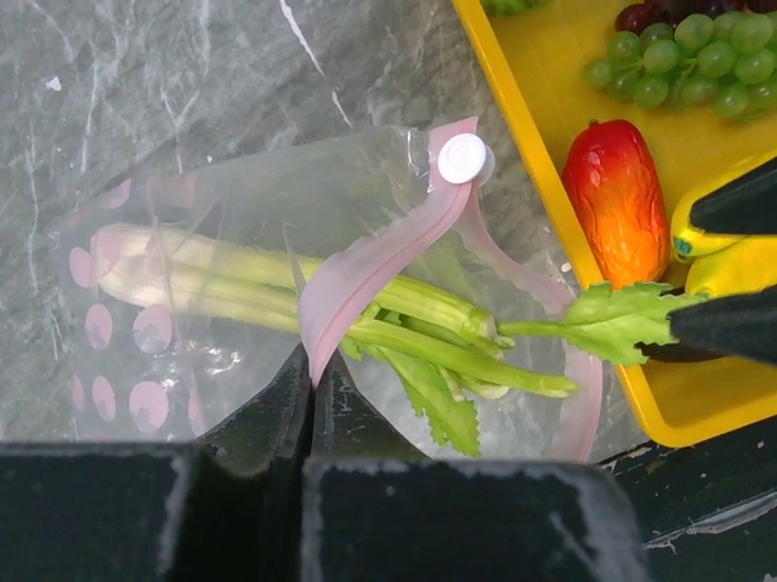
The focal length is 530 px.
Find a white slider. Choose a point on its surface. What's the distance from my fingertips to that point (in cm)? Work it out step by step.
Where the fingertips would meet: at (320, 355), depth ≈ 14.9 cm
White slider: at (463, 158), depth ≈ 15.9 cm
Ahead = object depth - fingertip depth = 15.9 - 14.9 = 1.0 cm
Right of the fingertips ≈ 4.3 cm
Down from the fingertips ≈ -5.9 cm
Straight-line distance = √(ahead² + right² + down²) = √(1.0² + 4.3² + (-5.9)²) = 7.4 cm
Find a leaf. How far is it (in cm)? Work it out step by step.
Position in the image: (618, 318)
Edge pixels: (606, 283), (606, 359)
Span in the image = 359 - 283 = 76 px
Real span ≈ 3.1 cm
Distance = focal length · real span / span in the image = 530 · 3.1 / 76 = 21.6 cm
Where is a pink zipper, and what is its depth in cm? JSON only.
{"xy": [375, 255], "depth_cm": 13.9}
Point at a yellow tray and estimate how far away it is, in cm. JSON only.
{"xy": [527, 133], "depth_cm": 29.2}
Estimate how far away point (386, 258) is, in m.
0.138
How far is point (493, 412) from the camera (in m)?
0.371
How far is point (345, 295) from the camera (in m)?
0.125
